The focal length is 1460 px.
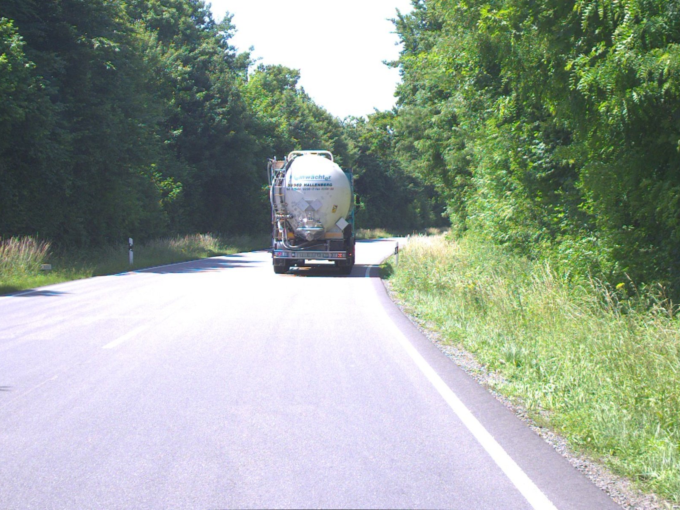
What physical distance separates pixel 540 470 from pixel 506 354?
8335mm

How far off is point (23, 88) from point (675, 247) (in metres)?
25.5

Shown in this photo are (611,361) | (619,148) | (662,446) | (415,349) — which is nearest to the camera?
(662,446)

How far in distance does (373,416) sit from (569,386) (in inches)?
107

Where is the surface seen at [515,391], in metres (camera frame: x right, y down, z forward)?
(1.70, 1.30, 14.08)

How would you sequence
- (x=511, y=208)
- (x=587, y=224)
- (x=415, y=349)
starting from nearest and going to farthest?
(x=415, y=349), (x=587, y=224), (x=511, y=208)

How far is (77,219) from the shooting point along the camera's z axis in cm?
5741

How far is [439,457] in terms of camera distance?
984 centimetres

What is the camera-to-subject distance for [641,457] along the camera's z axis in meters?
9.92

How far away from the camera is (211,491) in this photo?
8.53 meters

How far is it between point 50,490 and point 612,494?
332cm

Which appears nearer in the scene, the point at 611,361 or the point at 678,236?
the point at 611,361

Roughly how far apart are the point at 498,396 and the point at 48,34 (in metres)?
42.3

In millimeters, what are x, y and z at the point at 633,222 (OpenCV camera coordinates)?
(4907, -541, 24378)

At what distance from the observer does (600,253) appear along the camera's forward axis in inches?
1074

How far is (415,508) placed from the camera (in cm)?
808

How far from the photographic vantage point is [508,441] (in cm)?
1054

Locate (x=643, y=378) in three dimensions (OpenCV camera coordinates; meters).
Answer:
(2.73, 1.10, 13.17)

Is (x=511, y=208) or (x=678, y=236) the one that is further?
(x=511, y=208)

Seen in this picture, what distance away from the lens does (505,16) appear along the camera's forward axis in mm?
24483

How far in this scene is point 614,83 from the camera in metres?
19.1

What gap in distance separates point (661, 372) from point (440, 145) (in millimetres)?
57080

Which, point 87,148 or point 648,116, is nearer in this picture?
point 648,116
